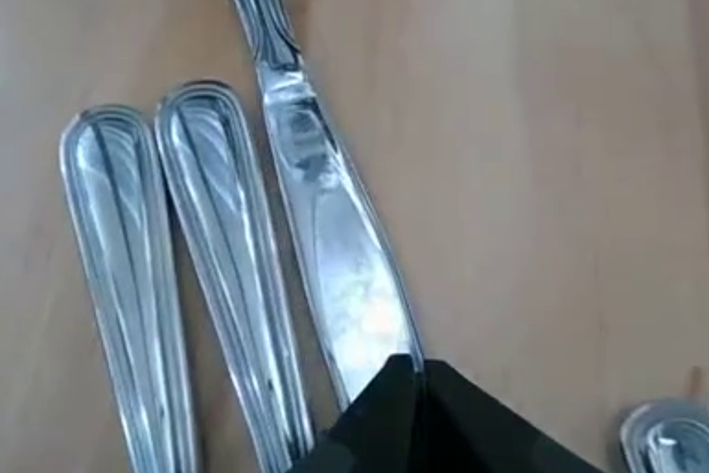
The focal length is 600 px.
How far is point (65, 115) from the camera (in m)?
0.127
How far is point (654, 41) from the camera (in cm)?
13.4
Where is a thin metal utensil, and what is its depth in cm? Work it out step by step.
Position in the image: (115, 184)
Opposite edges: (97, 317), (178, 301)
Apparent size = √((178 − 97)² + (317 − 301)²) = 83 px
Physical size ≈ 1.6 cm
Distance = focal length × physical size / apparent size = 600 × 1.6 / 83 = 11.6 cm
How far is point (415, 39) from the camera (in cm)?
13.4
